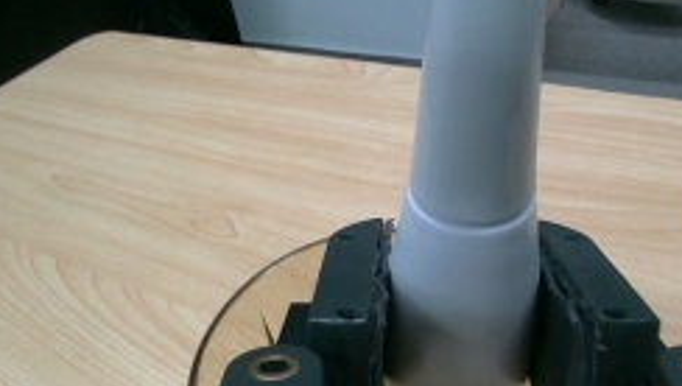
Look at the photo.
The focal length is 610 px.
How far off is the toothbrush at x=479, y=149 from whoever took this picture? Roughly 75 mm.
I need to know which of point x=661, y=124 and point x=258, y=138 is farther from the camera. Point x=258, y=138 is the farther one.
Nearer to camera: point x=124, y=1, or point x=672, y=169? The closer one is point x=672, y=169.
